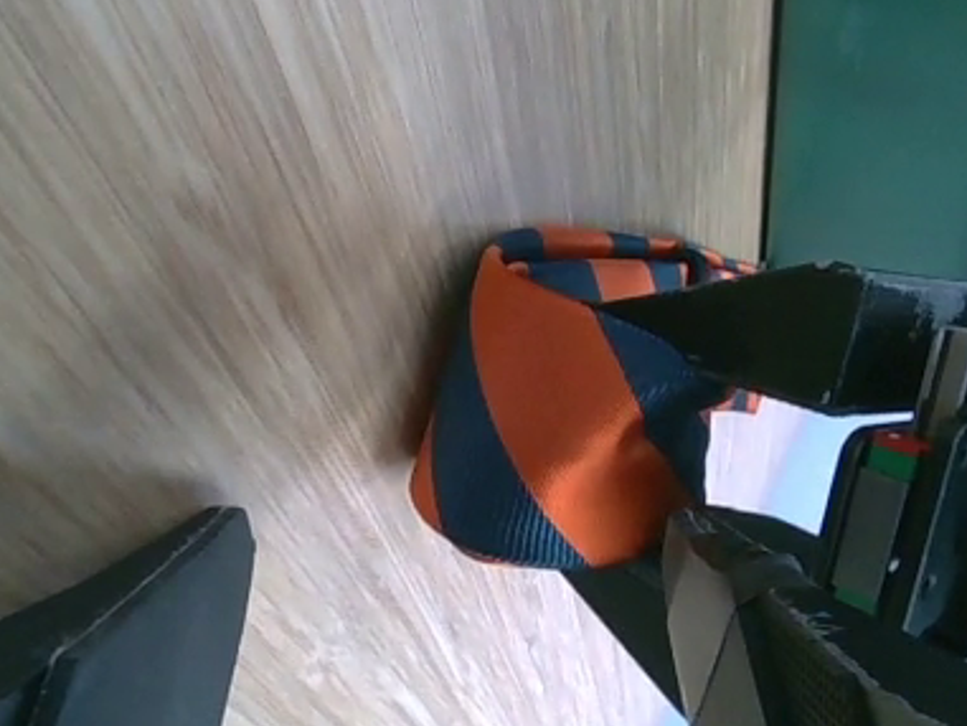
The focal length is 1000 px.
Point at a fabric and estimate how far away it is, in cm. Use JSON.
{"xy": [567, 440], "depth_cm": 16.3}
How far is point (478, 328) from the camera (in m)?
0.172
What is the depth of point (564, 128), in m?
0.206
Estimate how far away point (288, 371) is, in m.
0.151
